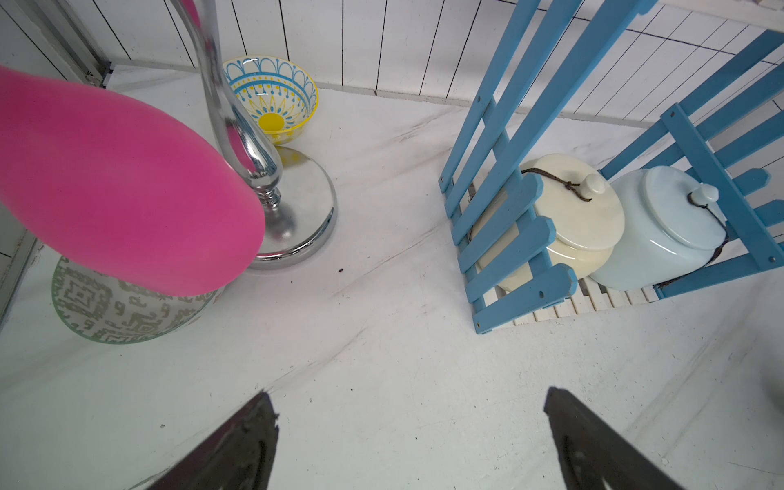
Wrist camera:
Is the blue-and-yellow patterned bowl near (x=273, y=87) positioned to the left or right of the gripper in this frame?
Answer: Left!
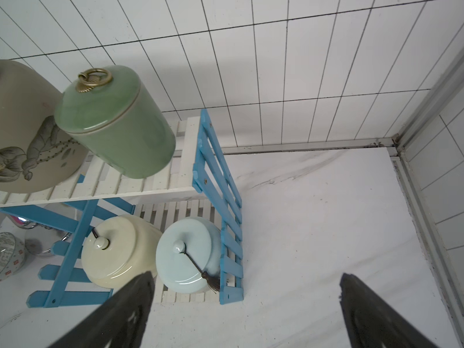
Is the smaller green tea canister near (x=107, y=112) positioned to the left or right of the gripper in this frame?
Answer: Left!
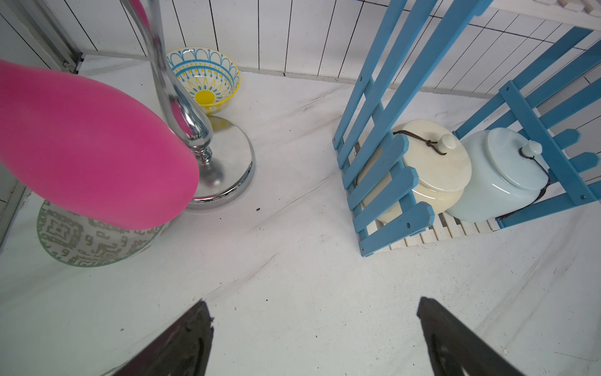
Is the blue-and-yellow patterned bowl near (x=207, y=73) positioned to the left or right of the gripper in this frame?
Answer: Left!
